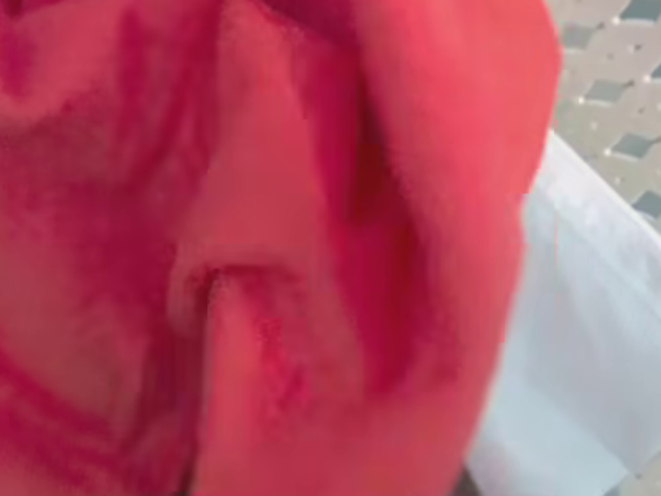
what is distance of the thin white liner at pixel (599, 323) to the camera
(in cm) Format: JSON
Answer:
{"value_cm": 15.4}
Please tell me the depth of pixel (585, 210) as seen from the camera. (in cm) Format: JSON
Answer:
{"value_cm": 15.9}
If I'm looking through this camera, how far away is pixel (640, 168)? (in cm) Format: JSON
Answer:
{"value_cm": 15.5}
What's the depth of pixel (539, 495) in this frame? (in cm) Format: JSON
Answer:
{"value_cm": 15.5}
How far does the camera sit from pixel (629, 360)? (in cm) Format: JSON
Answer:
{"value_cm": 15.3}
